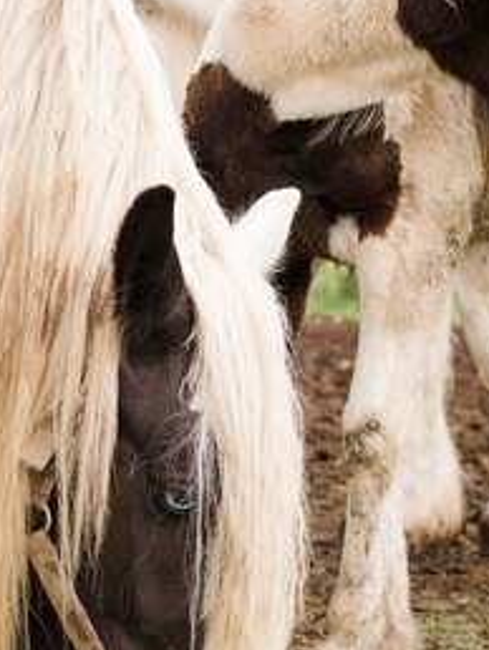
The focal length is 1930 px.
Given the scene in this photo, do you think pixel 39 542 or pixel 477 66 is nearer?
pixel 39 542

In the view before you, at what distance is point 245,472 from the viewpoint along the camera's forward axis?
3.06 m

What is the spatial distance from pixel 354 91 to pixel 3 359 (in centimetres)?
180

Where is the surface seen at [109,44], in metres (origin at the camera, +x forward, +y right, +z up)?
(3.23, -0.23, 0.47)

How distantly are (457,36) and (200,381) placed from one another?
66.7 inches

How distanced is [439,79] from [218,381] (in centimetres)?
181

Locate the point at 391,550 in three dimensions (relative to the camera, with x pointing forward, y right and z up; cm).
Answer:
(475, 36, -55)

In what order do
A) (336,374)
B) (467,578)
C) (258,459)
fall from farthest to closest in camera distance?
(336,374), (467,578), (258,459)

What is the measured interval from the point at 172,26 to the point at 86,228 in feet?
11.7

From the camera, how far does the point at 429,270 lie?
4.75m

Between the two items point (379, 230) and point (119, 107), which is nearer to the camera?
point (119, 107)

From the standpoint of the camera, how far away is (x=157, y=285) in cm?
309

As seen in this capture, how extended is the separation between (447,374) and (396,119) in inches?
90.9

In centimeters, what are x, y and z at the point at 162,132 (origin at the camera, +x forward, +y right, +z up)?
(321, -14, 32)

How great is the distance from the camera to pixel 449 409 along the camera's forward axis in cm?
856

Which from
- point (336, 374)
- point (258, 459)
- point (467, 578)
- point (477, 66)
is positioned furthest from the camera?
point (336, 374)

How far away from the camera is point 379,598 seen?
467 centimetres

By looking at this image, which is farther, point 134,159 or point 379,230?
point 379,230

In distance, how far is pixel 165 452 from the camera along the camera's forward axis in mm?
3122

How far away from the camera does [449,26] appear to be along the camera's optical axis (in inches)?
177

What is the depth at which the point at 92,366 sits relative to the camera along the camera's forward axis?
311 centimetres

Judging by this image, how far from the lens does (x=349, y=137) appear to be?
4.74m

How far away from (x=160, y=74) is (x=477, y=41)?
143 centimetres
